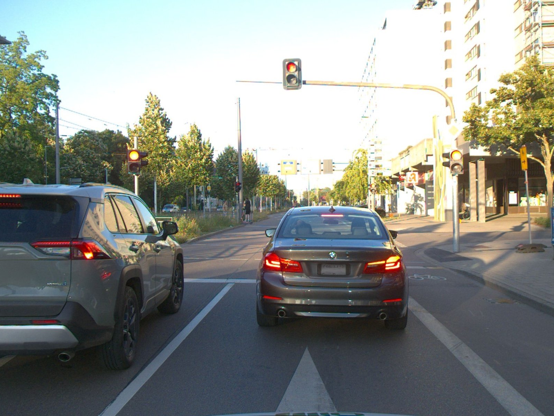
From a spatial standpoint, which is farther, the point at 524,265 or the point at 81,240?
the point at 524,265

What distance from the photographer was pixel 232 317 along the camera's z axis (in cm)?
765

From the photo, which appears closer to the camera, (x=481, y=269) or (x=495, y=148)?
(x=481, y=269)

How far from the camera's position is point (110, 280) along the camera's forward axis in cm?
466

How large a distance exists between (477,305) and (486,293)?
128 centimetres

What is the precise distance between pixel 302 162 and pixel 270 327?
2793 inches

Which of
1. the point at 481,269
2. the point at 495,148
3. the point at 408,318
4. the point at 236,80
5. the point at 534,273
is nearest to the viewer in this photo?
the point at 408,318

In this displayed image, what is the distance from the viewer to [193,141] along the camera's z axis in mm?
36094

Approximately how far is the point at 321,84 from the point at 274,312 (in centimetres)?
1316

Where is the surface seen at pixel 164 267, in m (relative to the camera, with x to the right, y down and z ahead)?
(-1.35, 0.69, 6.80)

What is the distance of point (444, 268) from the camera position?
1350 centimetres

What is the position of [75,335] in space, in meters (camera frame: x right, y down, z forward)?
(-1.57, 0.95, 4.42)

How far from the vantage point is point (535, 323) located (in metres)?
7.24

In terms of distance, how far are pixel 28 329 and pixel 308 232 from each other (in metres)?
3.14

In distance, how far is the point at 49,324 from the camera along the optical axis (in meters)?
4.27

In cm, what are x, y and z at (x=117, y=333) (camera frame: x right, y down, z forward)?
(-137, 103, 484)

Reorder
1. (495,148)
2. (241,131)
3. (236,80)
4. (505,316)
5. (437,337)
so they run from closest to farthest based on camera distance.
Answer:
(437,337)
(505,316)
(236,80)
(495,148)
(241,131)

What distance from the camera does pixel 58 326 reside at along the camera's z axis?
13.9ft

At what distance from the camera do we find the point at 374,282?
6036 mm

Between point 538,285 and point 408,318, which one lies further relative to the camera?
point 538,285

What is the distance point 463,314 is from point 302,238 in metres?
3.04

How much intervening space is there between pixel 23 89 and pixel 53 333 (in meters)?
68.2

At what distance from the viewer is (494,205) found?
52.1m
